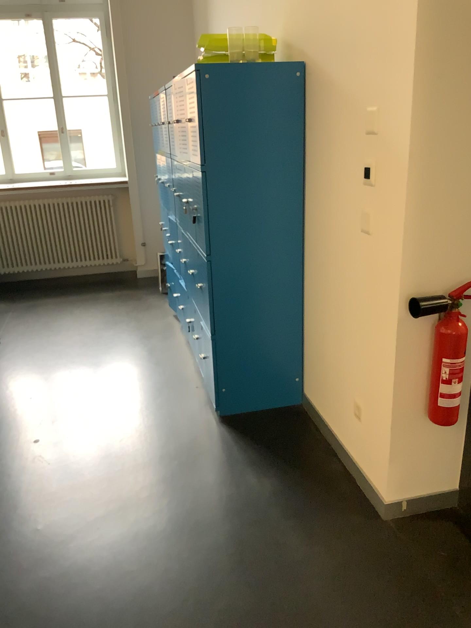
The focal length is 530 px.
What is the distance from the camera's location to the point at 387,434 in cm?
194

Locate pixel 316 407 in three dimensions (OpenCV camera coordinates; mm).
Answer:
(427, 521, 2746)

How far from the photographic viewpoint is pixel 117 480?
2357mm

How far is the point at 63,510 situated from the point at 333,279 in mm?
1508

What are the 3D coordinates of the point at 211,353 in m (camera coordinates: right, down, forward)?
(-0.12, 0.24, 2.74)

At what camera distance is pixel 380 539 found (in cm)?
197

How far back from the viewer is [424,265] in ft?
5.79

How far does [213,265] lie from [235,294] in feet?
0.65

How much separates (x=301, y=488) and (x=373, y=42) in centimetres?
174

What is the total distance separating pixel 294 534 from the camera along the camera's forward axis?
200 cm

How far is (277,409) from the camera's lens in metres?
2.89

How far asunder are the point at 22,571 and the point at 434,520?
1565 millimetres

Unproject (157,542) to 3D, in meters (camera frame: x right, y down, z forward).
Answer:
(-0.29, 0.89, 2.00)

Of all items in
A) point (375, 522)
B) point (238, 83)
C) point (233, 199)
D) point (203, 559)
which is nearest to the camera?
point (203, 559)

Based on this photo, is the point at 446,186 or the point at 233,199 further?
the point at 233,199

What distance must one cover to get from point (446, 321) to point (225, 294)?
1124mm

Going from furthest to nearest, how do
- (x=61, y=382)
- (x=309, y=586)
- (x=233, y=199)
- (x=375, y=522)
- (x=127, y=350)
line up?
1. (x=127, y=350)
2. (x=61, y=382)
3. (x=233, y=199)
4. (x=375, y=522)
5. (x=309, y=586)

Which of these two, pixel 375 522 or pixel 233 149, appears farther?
pixel 233 149

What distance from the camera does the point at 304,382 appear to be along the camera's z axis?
2.87 meters

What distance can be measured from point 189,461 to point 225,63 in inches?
71.8

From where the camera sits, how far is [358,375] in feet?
7.12

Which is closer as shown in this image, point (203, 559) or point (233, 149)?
point (203, 559)

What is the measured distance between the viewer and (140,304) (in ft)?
15.6
